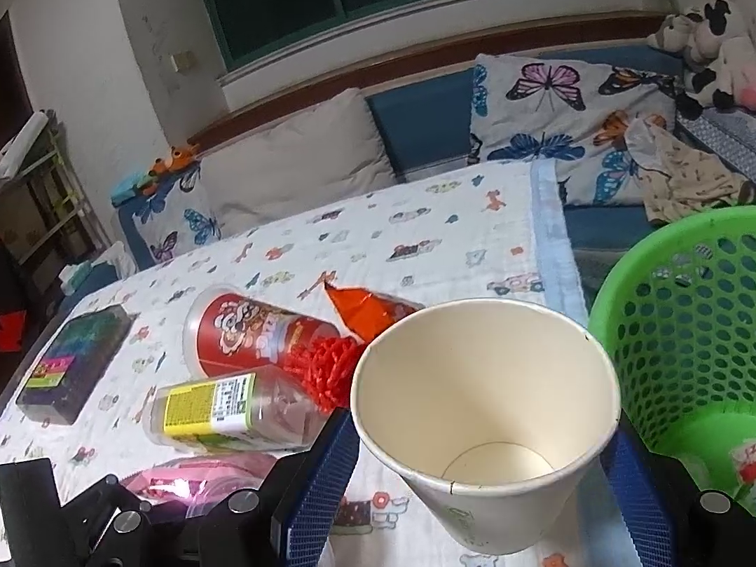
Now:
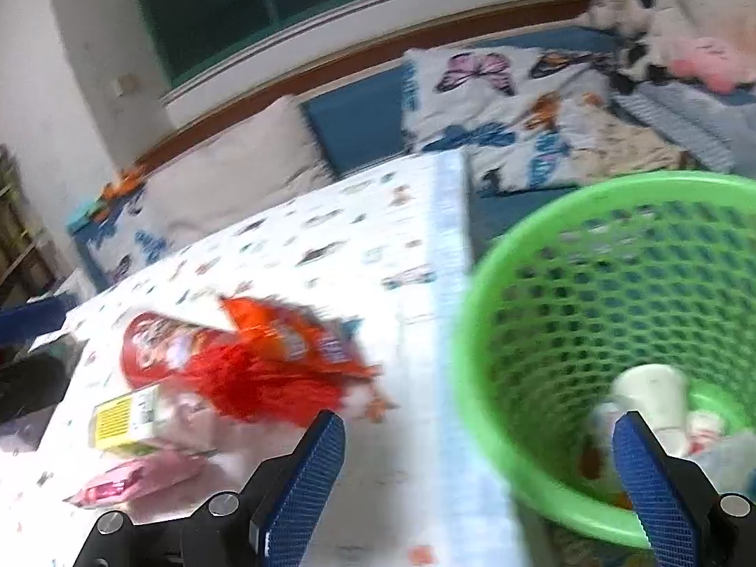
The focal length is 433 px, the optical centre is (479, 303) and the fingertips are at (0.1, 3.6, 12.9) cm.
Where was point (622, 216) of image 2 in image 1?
[725, 245]
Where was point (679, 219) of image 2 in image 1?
out of view
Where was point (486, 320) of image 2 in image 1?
[613, 333]
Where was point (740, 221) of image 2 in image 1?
out of view
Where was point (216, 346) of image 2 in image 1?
[321, 338]
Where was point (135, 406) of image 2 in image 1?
[219, 395]
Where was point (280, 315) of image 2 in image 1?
[397, 310]
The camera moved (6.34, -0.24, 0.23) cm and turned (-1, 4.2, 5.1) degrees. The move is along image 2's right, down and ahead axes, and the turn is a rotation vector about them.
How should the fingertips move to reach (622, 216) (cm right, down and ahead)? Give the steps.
Match in image 1: (725, 245)
Lens distortion: too large to triangulate
Estimated depth ~ 32.6 cm
Right of the camera ~ 11.4 cm
Down from the camera ~ -6.9 cm
Offset = (right, down, depth) - fingertips = (11.4, -6.9, 32.6) - (0.1, 3.6, 12.9) = (11.3, -10.5, 19.7) cm
Between the fingers? no
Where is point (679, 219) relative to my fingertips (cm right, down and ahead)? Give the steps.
Match in image 1: out of view, so can't triangulate
Estimated depth ~ 31.5 cm
Right of the camera ~ 16.1 cm
Down from the camera ~ -6.8 cm
Offset = (right, down, depth) - fingertips = (16.1, -6.8, 31.5) - (0.1, 3.6, 12.9) = (16.0, -10.4, 18.6) cm
Between the fingers? no
